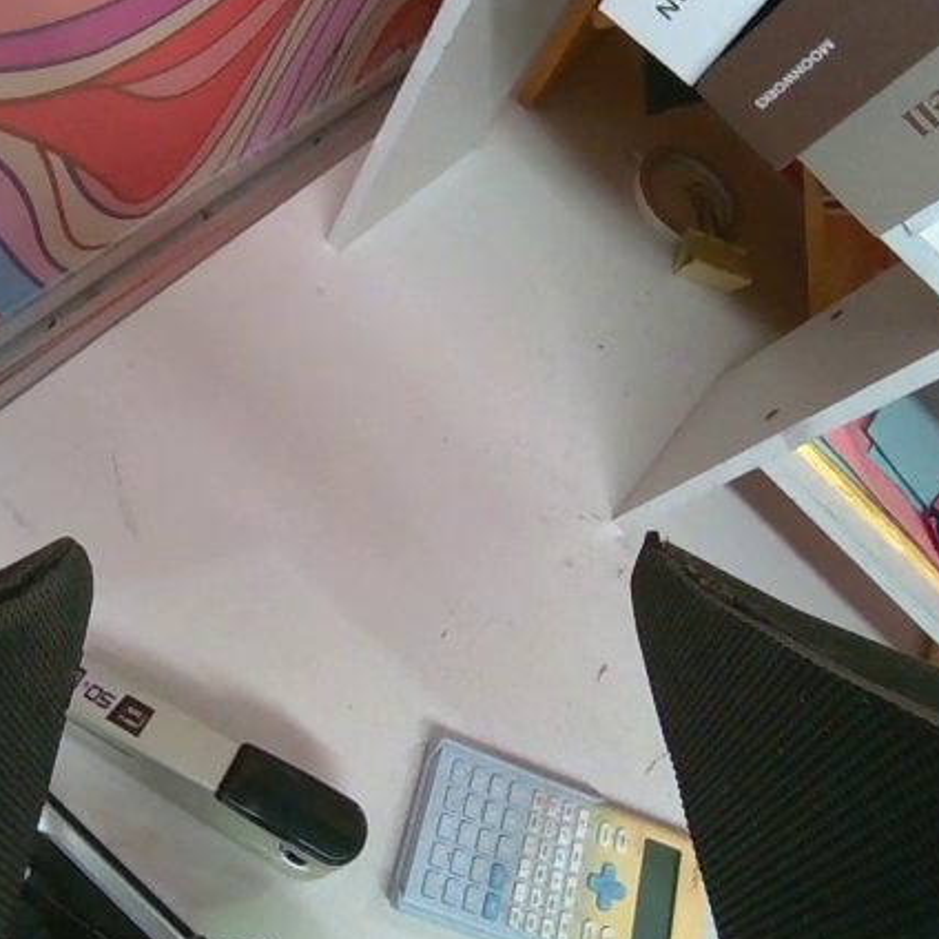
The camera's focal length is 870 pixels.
**Question:** How far away along the pointing direction is the calculator seen at x=514, y=858 from the gripper fingertips? Answer in cm. Return JSON.
**Answer:** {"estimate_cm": 3.5}

**Question:** How big is the sideways gap from the hand to the calculator seen at x=514, y=858, and which way? Answer in cm. Return JSON. Count right as positive.
**Answer:** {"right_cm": 7.1}

